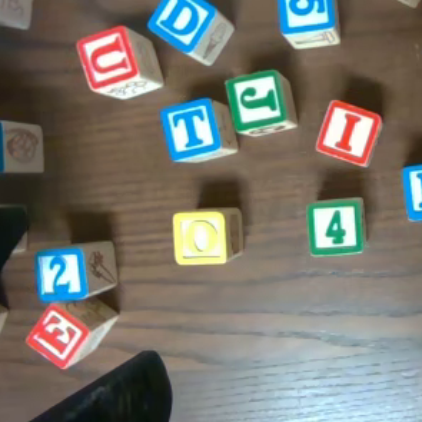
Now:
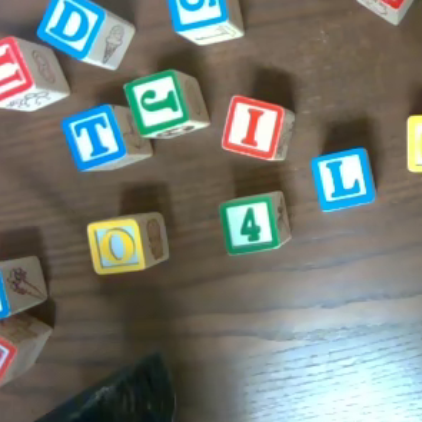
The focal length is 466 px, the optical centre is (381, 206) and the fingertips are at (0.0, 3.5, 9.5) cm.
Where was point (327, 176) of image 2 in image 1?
[417, 186]
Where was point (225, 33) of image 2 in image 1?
[325, 39]
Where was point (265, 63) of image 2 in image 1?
[358, 72]
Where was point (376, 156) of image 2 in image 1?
out of view
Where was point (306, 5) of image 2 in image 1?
[404, 19]
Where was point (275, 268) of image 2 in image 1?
[348, 273]
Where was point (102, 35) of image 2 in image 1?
[209, 31]
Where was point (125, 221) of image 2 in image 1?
[210, 213]
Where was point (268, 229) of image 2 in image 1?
[353, 233]
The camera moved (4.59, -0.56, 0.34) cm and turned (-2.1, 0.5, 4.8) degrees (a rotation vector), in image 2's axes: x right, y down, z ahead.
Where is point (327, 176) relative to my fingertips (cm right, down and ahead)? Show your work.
In image 1: (417, 186)
Lens distortion: small
With the camera's turn undone = (417, 186) rotated by (2.1, -0.5, -4.8) degrees = (410, 166)
Shift in x = 410 - 327 = 83 px
Pixels from centre = 410 - 381 = 29 px
Depth = (focal length * move right - pixels from centre * move ahead) / shift = (466 * 4.59 - 29 * 0.34) / 83 = (2138.94 - 9.86) / 83 = 2129.08 / 83 = 25.7 cm
Right of the camera = (x - centre x) * depth / focal length = (327 - 381) * 25.7 / 466 = -3.0 cm
Down from the camera = (y - centre y) * depth / focal length = (176 - 206) * 25.7 / 466 = -1.7 cm
Offset = (right, down, depth) - fingertips = (-3.0, -1.7, 25.7) - (0.0, 3.5, 9.5) = (-3.0, -5.2, 16.2) cm
Would the fingertips close on that exact spot? no
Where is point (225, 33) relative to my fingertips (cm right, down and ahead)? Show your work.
In image 1: (325, 39)
Lens distortion: small
With the camera's turn undone = (325, 39) rotated by (2.1, -0.5, -4.8) degrees = (305, 25)
Shift in x = 305 - 225 = 80 px
Pixels from centre = 305 - 381 = -76 px
Depth = (focal length * move right - pixels from centre * move ahead) / shift = (466 * 4.59 - (-76) * 0.34) / 80 = (2138.94 - (-25.84)) / 80 = 2164.78 / 80 = 27.1 cm
Right of the camera = (x - centre x) * depth / focal length = (225 - 381) * 27.1 / 466 = -9.1 cm
Down from the camera = (y - centre y) * depth / focal length = (33 - 206) * 27.1 / 466 = -10.1 cm
Offset = (right, down, depth) - fingertips = (-9.1, -10.1, 27.1) - (0.0, 3.5, 9.5) = (-9.1, -13.6, 17.6) cm
Would the fingertips close on that exact spot? no
